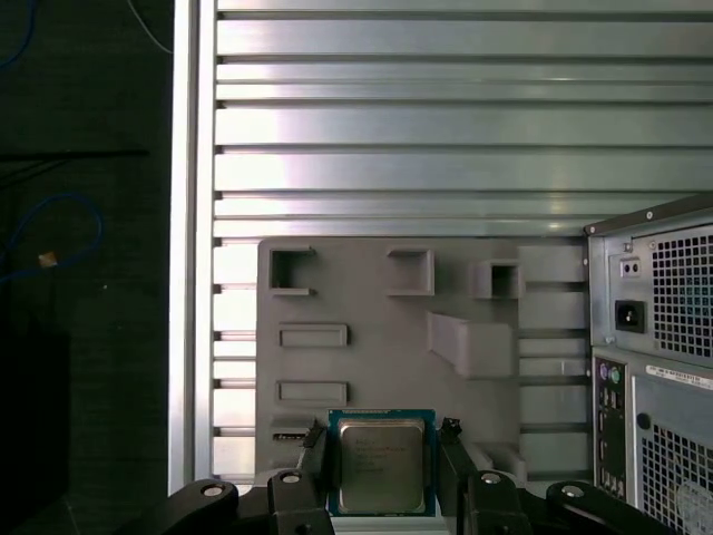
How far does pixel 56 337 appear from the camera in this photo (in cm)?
122.2

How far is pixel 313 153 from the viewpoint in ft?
1.25

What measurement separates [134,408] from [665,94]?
1325mm

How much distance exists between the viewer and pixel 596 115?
0.38 m

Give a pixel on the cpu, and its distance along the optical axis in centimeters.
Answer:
[381, 467], 14.8 centimeters

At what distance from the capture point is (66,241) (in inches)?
48.88

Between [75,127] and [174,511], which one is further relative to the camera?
[75,127]

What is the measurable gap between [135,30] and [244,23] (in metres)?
1.14

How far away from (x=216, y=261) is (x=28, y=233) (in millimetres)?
1191

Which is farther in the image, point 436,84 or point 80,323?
point 80,323

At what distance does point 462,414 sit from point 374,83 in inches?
11.50

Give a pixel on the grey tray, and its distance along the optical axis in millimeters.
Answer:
(368,323), 367 millimeters

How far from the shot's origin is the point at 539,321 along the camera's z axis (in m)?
0.38

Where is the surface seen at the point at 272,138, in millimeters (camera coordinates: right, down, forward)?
(-71, -116, 381)

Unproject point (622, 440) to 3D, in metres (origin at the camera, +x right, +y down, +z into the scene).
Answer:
(0.198, 0.124, 0.323)

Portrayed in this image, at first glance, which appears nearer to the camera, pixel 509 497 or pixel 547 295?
pixel 509 497

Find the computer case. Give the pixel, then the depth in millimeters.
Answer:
[657, 334], 308 millimeters

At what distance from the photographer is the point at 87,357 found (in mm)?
1221

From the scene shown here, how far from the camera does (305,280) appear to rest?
0.37 m

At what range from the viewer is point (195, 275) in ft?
1.24

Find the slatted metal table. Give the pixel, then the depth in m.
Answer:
(390,110), 0.382 m
